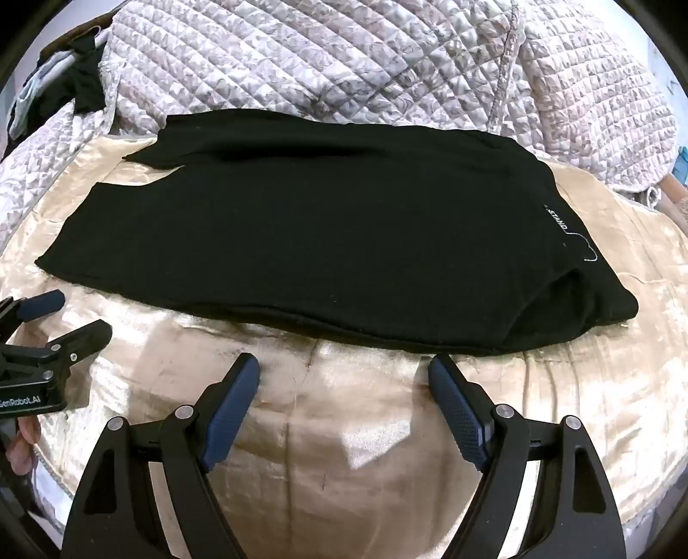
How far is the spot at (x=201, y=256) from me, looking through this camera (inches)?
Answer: Approximately 5.8in
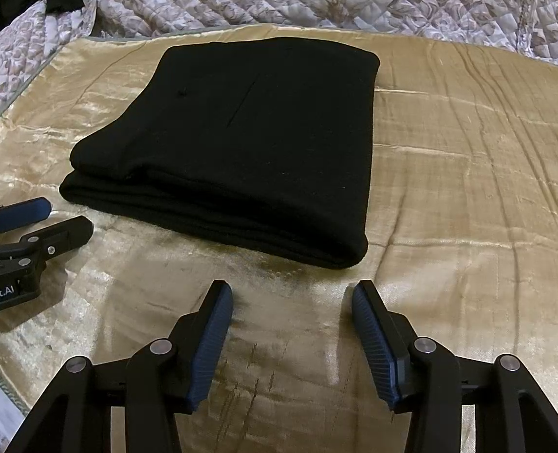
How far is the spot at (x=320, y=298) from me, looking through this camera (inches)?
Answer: Approximately 4.7in
